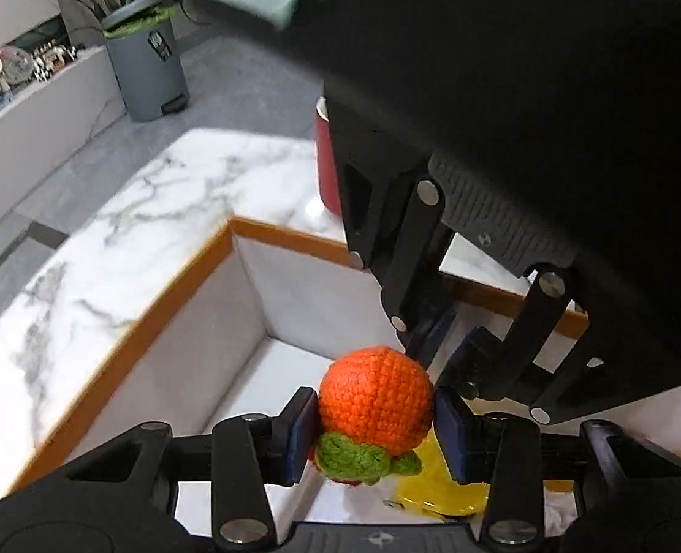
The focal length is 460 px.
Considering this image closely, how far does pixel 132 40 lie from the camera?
1.350 m

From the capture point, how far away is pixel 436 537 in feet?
0.191

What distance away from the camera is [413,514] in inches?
7.93

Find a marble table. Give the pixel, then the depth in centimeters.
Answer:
(103,259), 36.2 centimeters

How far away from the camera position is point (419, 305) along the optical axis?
19.0 cm

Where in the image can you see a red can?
(327, 168)

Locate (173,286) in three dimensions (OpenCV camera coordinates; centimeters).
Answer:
(-7.6, 0.4, 19.7)

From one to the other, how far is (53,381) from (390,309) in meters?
0.255

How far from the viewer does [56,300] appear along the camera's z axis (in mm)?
335

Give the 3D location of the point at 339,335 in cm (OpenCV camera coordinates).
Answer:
(0.0, 3.3, 25.3)

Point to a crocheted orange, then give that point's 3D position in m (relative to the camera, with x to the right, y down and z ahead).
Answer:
(376,394), at (0.011, 0.036, 0.135)

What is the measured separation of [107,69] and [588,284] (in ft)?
5.862

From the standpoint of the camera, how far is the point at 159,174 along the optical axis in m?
0.445

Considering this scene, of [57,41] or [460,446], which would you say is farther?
[57,41]

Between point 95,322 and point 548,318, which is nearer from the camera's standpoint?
point 548,318

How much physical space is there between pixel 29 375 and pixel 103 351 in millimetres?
73

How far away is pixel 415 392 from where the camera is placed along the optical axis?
139 millimetres

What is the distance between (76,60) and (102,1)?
0.342 metres

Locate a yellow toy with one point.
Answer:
(441, 486)

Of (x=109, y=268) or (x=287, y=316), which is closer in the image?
(x=287, y=316)

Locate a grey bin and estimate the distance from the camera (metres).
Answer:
(146, 63), 1.420 metres

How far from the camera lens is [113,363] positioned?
0.173 meters
